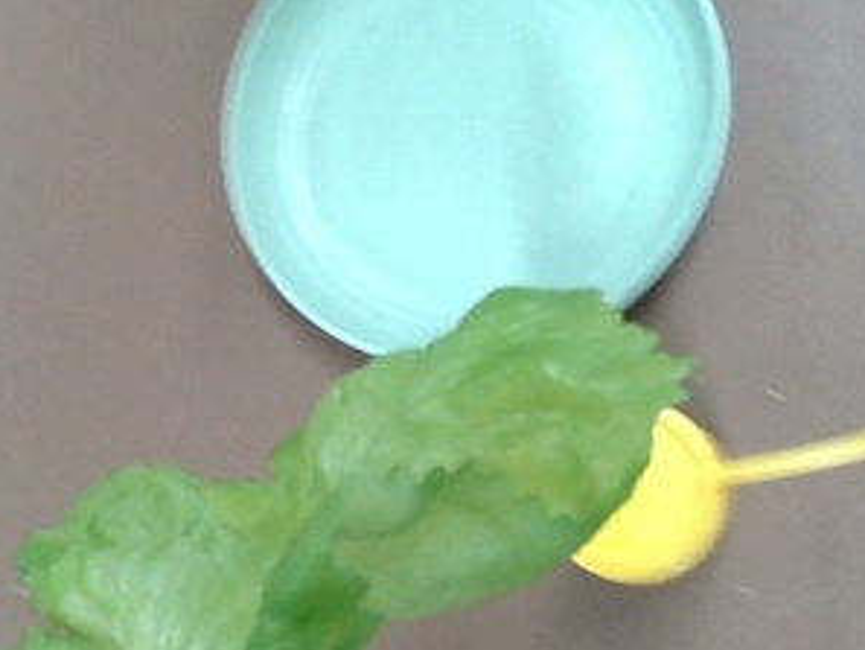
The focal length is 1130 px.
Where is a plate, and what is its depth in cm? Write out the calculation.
Position in the image: (479, 91)
Endpoints: (221, 149), (724, 49)
Size in the image = sqrt((724 - 221)**2 + (149 - 49)**2) = 513 px
Physical size ~ 20.1 cm
Depth = focal length * physical size / size in the image = 1130 * 20.1 / 513 = 44.3 cm
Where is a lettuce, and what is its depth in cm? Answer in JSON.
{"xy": [467, 461], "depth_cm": 15.9}
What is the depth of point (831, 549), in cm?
39.8
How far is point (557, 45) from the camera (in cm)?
44.6
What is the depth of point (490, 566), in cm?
15.1
